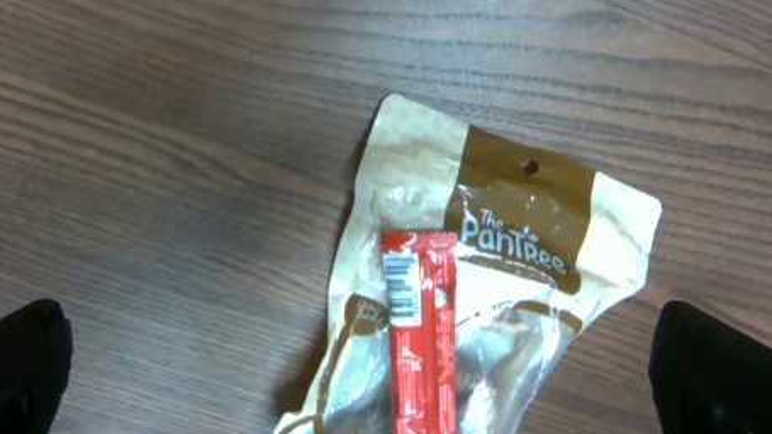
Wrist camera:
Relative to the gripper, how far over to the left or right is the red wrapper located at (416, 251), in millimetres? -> right 29 mm
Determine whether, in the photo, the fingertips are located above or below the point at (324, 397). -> above
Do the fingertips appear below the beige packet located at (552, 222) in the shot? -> yes
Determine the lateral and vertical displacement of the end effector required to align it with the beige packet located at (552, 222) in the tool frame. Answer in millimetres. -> right 94 mm, down 77 mm
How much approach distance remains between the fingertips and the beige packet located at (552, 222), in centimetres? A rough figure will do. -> around 14 cm
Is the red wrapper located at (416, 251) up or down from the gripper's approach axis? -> down
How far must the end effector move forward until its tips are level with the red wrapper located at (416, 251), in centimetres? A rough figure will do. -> around 13 cm
